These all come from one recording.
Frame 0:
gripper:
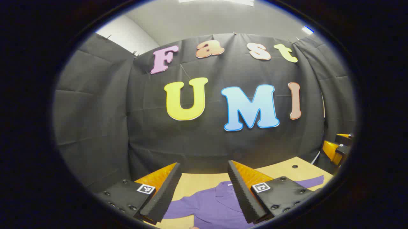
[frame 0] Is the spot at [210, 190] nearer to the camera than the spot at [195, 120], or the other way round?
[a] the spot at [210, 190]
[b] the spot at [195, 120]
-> a
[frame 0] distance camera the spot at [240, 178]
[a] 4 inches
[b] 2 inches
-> a
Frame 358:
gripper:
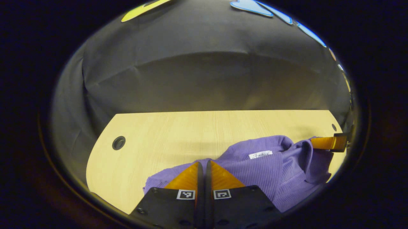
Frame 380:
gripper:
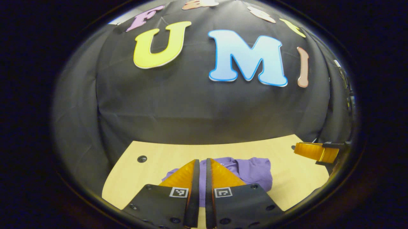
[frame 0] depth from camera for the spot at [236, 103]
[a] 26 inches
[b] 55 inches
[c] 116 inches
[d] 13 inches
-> a
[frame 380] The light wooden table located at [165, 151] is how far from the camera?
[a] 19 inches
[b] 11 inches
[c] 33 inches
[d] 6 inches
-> a
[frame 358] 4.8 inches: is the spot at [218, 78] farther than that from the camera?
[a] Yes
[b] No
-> a
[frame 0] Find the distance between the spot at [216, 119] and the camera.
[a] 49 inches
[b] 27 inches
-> b
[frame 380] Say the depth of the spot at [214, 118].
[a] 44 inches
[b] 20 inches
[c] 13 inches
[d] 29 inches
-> b
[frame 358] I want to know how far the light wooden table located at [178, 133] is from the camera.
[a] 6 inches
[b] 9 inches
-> b
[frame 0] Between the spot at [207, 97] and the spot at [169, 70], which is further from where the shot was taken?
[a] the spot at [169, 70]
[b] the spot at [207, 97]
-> a
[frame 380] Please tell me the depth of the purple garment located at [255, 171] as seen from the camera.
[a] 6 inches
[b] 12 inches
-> b
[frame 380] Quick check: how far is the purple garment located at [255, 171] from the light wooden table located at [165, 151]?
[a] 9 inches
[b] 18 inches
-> b
